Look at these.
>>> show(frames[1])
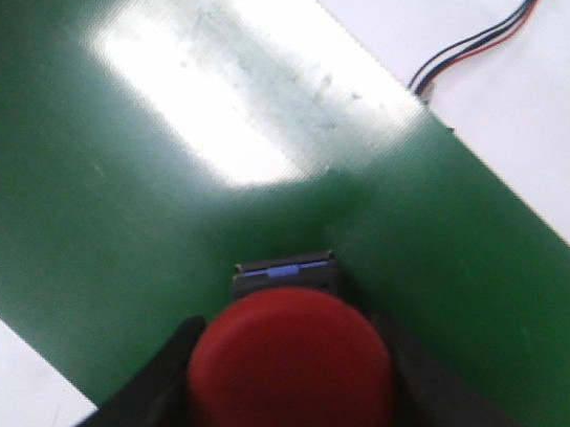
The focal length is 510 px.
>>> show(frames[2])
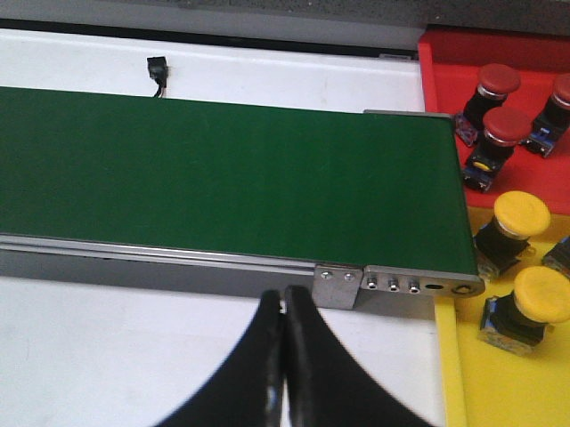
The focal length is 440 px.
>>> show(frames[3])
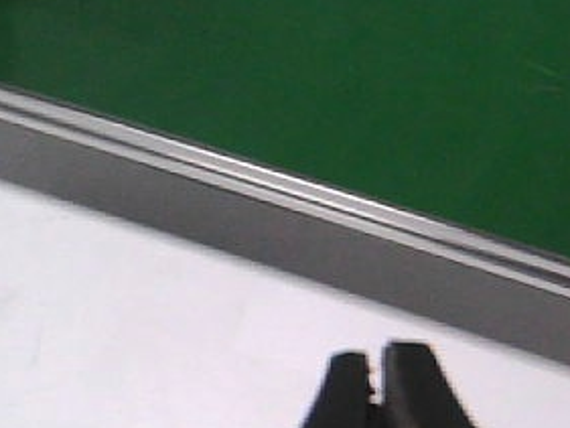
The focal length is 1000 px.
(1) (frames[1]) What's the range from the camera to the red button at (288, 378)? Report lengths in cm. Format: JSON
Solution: {"estimate_cm": 8.2}
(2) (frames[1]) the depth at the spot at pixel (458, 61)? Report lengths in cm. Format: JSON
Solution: {"estimate_cm": 24.2}
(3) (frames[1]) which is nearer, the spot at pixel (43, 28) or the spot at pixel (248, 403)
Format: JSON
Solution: {"estimate": "spot at pixel (248, 403)"}
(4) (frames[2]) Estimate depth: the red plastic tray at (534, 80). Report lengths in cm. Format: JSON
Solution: {"estimate_cm": 51.1}
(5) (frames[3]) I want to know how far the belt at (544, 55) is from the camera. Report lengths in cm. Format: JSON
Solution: {"estimate_cm": 32.5}
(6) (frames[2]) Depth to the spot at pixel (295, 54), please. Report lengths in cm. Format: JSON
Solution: {"estimate_cm": 54.0}
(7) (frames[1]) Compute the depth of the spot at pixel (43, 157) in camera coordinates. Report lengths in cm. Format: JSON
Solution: {"estimate_cm": 17.3}
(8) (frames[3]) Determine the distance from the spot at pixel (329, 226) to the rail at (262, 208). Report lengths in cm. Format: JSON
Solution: {"estimate_cm": 2.4}
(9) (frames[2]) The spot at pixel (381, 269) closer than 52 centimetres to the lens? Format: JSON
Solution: {"estimate": true}
